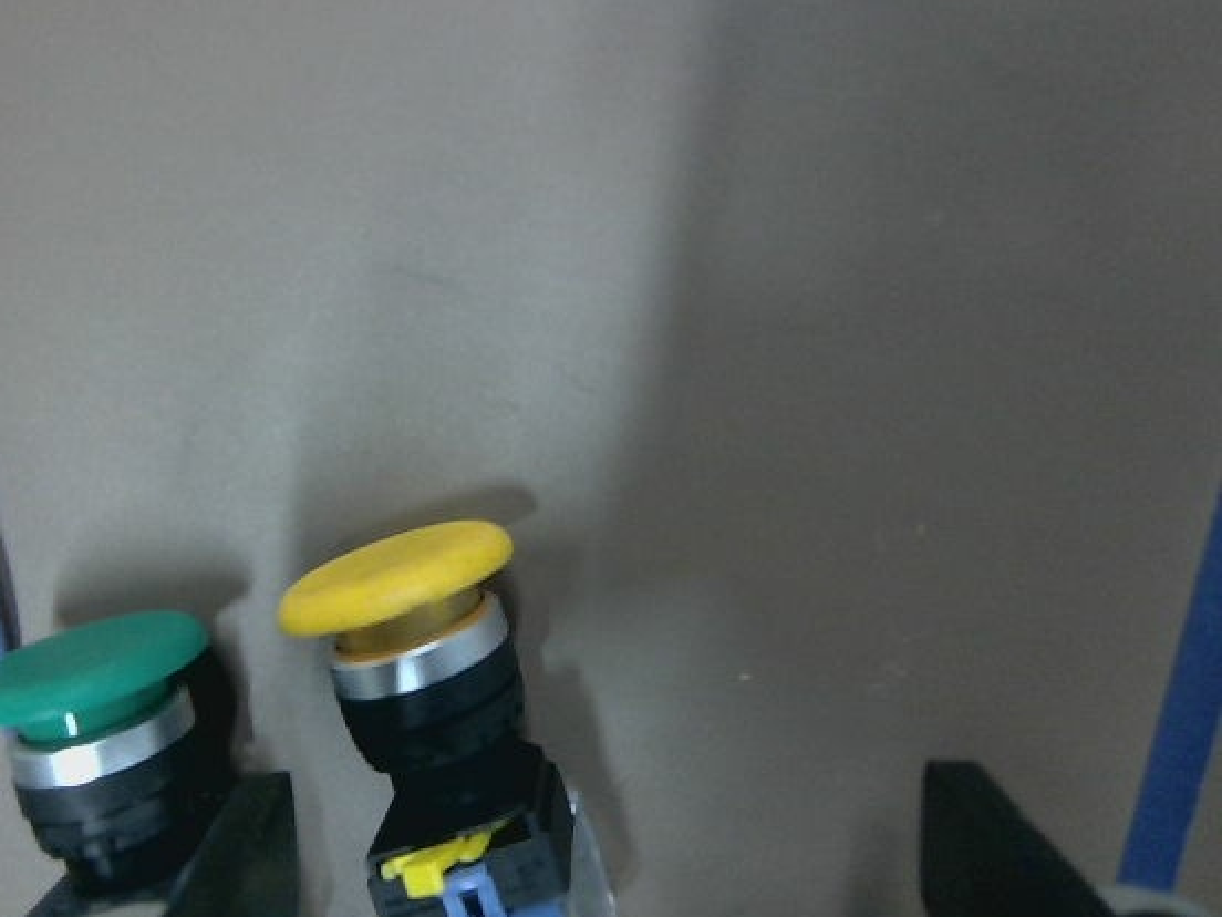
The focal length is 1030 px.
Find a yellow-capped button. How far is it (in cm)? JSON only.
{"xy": [377, 583], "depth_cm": 15.4}
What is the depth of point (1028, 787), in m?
0.180
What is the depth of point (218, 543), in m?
0.188
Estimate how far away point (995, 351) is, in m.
0.173
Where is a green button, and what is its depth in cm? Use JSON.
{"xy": [83, 683], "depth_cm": 15.7}
